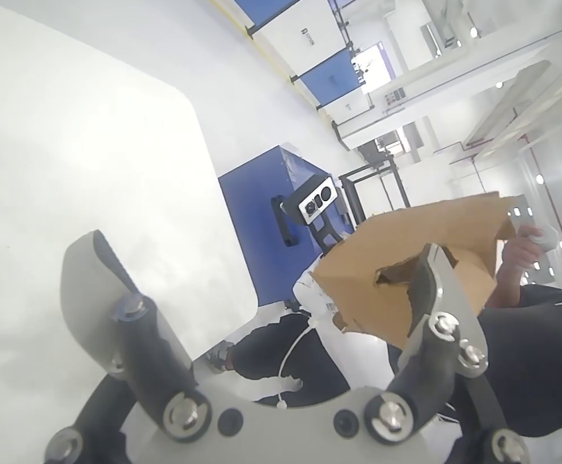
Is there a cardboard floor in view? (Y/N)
N
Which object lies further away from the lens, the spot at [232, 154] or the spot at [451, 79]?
spot at [451, 79]
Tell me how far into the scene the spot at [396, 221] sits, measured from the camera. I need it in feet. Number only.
0.7
